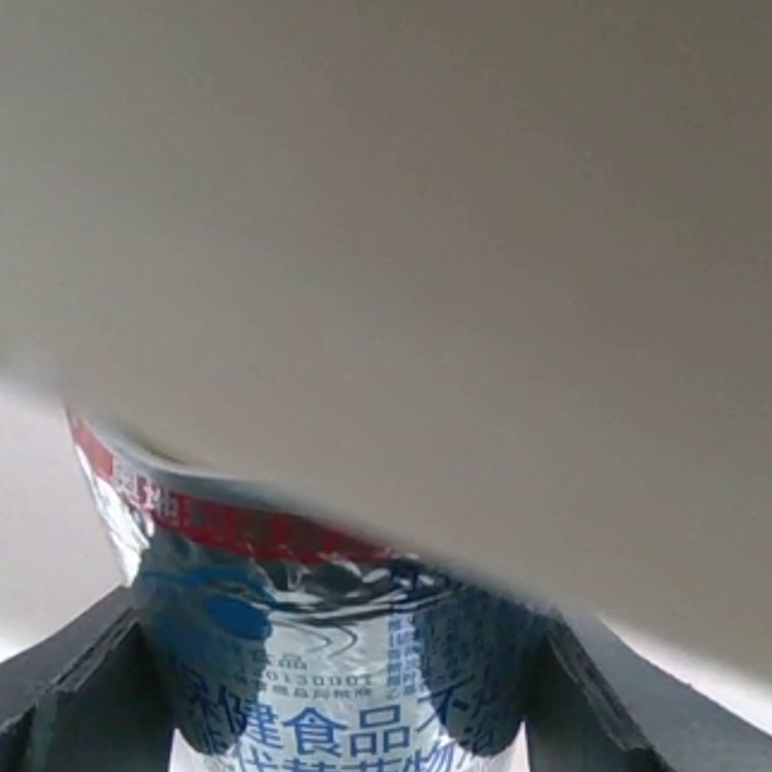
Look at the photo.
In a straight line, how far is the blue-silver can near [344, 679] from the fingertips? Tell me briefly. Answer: About 4.4cm.
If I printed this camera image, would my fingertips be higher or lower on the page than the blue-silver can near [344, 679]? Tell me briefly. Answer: The fingertips are higher in the camera image.
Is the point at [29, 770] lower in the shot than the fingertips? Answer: Yes.
